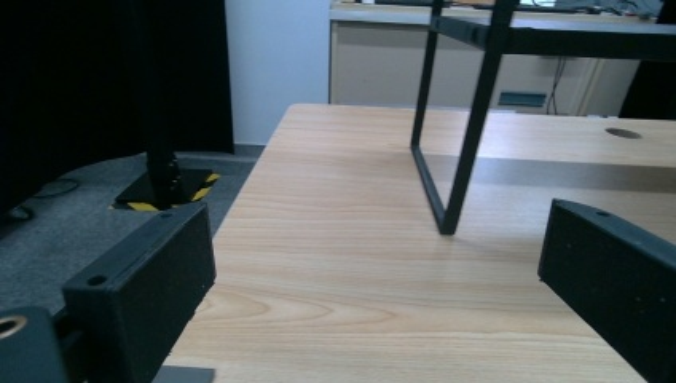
est. distance the point at 145,55 to the bench near 359,240 ... 1.37 m
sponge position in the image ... not in frame
